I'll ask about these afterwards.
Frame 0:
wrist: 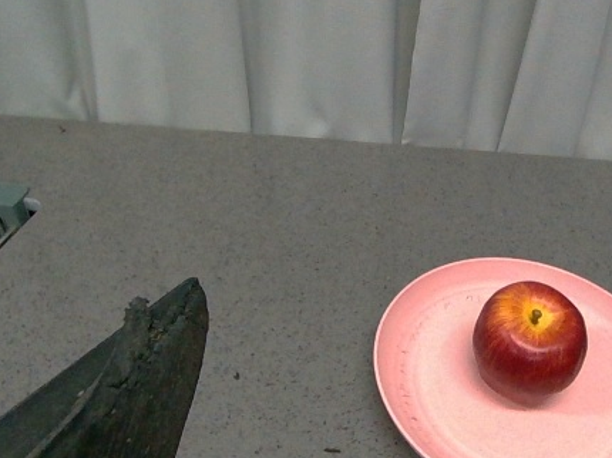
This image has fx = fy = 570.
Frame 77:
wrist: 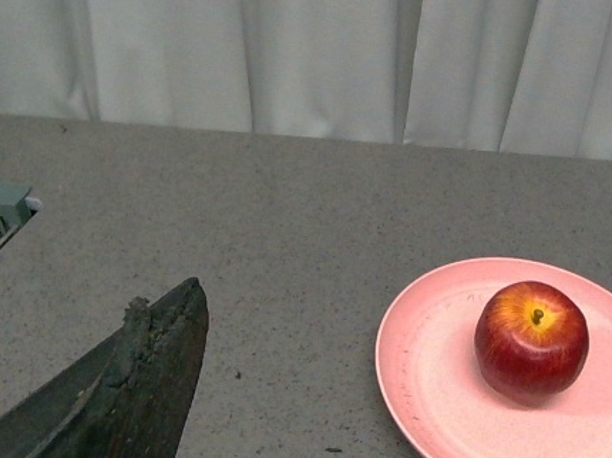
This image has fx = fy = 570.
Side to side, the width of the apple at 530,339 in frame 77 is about 7.6 cm.
